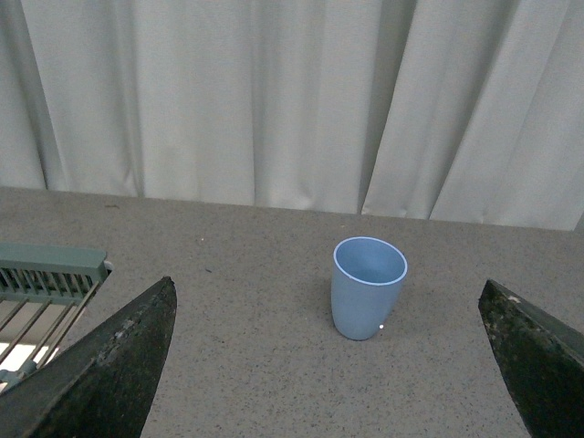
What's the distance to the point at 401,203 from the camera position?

25.4 in

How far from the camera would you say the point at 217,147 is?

23.7 in

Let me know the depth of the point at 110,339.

2.8 in

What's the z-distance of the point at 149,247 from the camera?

21.5 in

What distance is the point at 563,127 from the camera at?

21.9 in

